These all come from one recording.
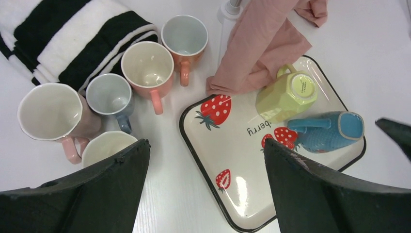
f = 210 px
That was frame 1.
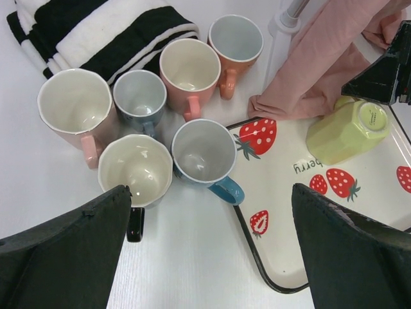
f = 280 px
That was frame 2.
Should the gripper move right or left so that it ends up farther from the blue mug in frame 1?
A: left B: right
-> A: left
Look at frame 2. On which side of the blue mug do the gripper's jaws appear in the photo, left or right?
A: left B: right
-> B: right
